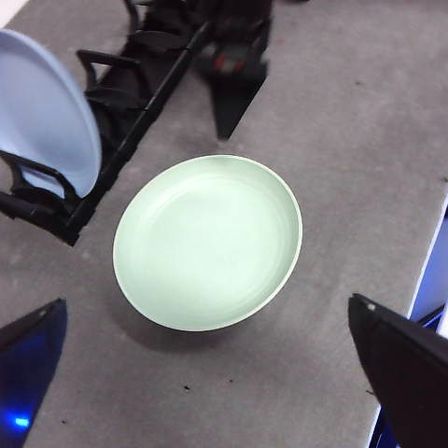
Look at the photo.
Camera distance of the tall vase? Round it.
tall vase not visible
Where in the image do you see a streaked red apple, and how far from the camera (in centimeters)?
no streaked red apple in this image
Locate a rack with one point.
(137,84)
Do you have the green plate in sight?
yes
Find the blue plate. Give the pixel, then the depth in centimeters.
(29,106), 49 cm
